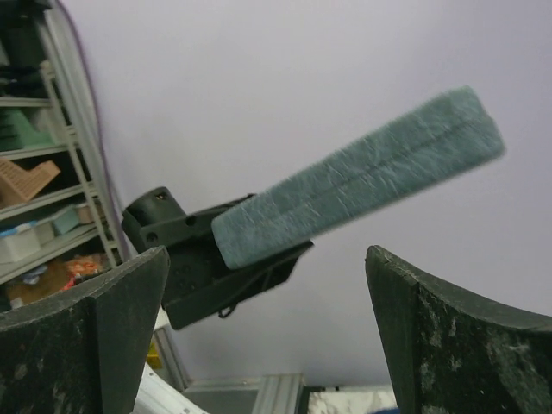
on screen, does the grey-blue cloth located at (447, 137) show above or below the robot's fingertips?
above
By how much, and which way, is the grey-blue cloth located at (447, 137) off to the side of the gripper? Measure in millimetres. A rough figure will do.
right 74
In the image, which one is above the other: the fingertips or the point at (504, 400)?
the fingertips
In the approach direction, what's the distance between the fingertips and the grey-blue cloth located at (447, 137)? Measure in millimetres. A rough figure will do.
28
